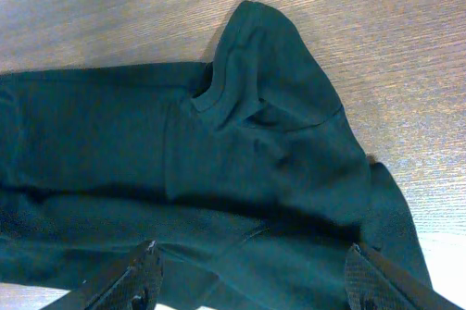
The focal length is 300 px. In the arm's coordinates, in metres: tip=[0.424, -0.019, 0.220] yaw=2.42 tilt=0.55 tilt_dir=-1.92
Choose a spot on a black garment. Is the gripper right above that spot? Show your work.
Black garment: pixel (195, 155)
Spot straight below the gripper: (300, 197)
Error right in the picture ≈ -0.121 m
Error up in the picture ≈ 0.044 m
Picture right, in the arm's axes = (cos(yaw), sin(yaw)) = (cos(2.42), sin(2.42)) = (-0.751, 0.661)
Picture up, in the arm's axes = (-sin(yaw), cos(yaw)) = (-0.661, -0.751)
Move = error right · picture right + error up · picture up = -0.121 · (-0.751, 0.661) + 0.044 · (-0.661, -0.751) = (0.062, -0.113) m
Goal = tip + move = (0.424, -0.019) + (0.062, -0.113) = (0.486, -0.132) m
Distance to move = √(0.062² + (-0.113)²) = 0.129 m
Lined up (within 0.02 m)? 0.129 ≥ 0.02, so no
